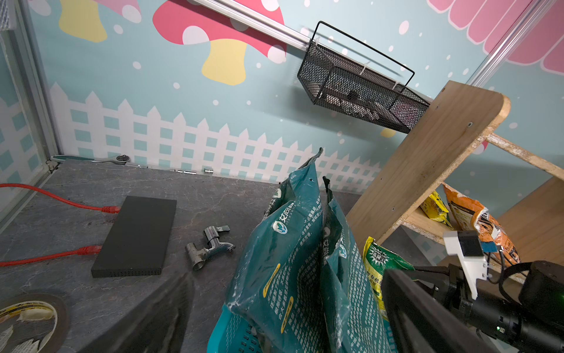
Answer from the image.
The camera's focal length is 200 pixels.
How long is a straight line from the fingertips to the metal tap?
Estimated at 0.398 m.
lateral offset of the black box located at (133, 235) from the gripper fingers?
Something like 0.291 m to the left.
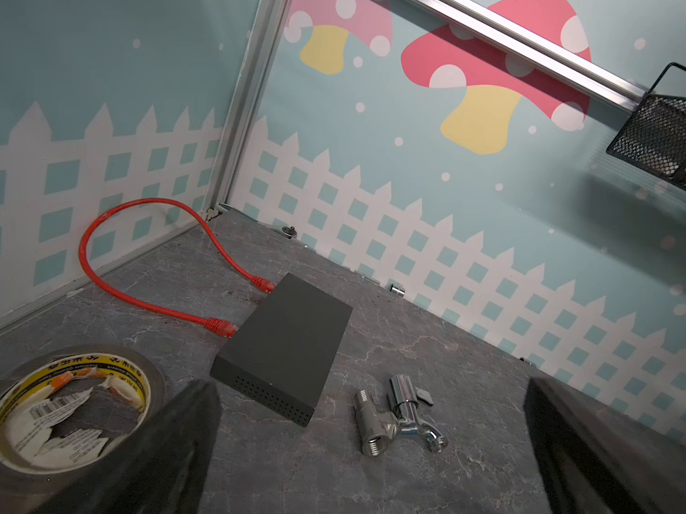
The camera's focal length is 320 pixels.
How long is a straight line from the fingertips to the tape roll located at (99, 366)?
Estimated at 0.261 m.
